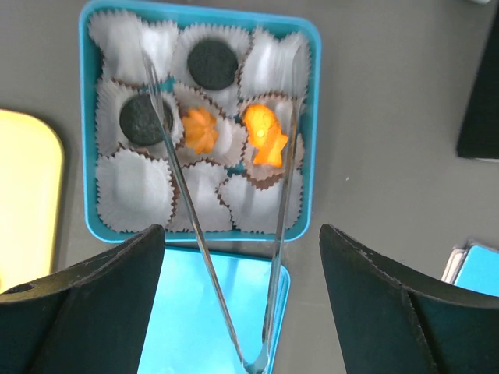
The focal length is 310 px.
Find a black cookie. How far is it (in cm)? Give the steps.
Position in the image: (212, 61)
Edges: (194, 46), (232, 83)
Size in pixels = sqrt((232 - 194)^2 + (83 - 46)^2) = 53 px
Physical size: about 4.6 cm
Distance = focal length * physical size / size in pixels = 310 * 4.6 / 53 = 26.9 cm
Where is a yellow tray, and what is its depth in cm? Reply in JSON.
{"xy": [32, 153], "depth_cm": 27.4}
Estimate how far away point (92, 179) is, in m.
0.248
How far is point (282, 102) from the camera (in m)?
0.280
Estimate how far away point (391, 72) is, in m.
0.316
